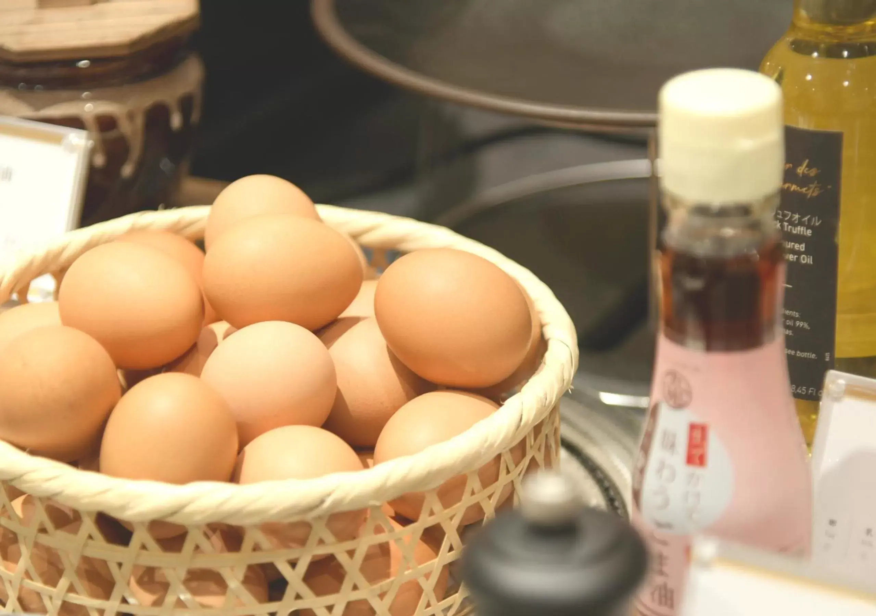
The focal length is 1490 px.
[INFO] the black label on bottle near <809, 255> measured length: 0.098 m
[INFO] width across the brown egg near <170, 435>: 0.047 m
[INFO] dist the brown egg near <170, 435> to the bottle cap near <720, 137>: 0.216 m
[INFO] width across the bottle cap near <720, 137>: 0.036 m
